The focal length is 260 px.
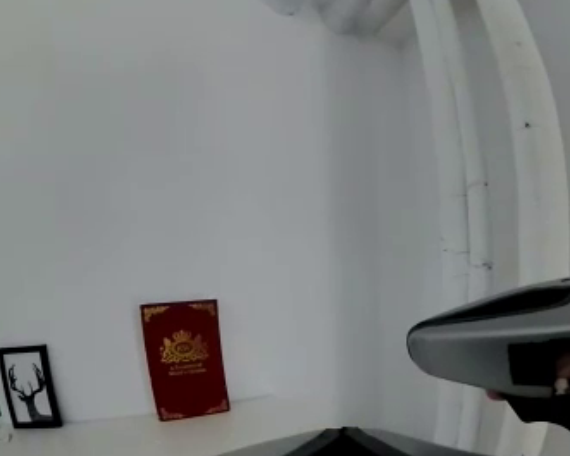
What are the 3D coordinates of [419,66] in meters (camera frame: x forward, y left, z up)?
(0.890, -0.481, 0.656)

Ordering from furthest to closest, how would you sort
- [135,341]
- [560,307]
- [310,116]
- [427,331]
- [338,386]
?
1. [310,116]
2. [338,386]
3. [135,341]
4. [427,331]
5. [560,307]

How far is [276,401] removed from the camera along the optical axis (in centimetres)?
55.9

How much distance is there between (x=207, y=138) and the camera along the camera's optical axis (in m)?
0.691

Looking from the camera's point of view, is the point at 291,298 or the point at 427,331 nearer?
the point at 427,331

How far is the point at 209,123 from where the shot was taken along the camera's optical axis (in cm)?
69.9

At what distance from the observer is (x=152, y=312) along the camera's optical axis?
0.541 meters

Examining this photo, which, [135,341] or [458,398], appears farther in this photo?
[135,341]

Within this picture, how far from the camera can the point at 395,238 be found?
798mm

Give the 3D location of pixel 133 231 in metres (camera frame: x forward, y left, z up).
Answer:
(0.602, 0.360, 0.004)

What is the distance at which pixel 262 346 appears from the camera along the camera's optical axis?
62.4cm

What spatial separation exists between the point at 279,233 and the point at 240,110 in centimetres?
35.8

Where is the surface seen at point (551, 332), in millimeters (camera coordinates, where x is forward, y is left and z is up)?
(54, -89, -30)

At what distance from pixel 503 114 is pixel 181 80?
0.766 m

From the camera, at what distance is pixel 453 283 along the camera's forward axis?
0.456m

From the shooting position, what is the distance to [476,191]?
1.418 ft

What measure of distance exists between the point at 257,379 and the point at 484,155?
73.6cm

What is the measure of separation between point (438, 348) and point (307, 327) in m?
0.611

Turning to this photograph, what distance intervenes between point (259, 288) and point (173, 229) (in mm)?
254

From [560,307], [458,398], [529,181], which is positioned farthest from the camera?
[458,398]

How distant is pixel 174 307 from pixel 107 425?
34.2 centimetres

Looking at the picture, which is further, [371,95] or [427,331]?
[371,95]

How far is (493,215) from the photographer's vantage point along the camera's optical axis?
15.58 inches
